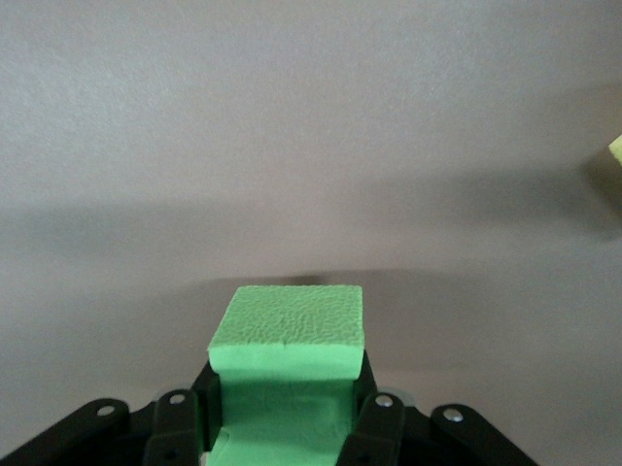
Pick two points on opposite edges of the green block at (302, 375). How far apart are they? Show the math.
Real size: about 5.0 cm
Edge pixels: (220, 375), (358, 375)
Size in the image = 358 - 220 = 138 px
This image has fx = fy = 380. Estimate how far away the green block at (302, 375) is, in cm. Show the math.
Depth = focal length * real size / size in the image = 380 * 5.0 / 138 = 13.8 cm
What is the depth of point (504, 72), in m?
0.199
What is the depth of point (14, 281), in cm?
22.5
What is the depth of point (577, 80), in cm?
20.1
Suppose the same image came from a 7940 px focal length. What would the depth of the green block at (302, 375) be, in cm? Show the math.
Depth = focal length * real size / size in the image = 7940 * 5.0 / 138 = 287.7 cm
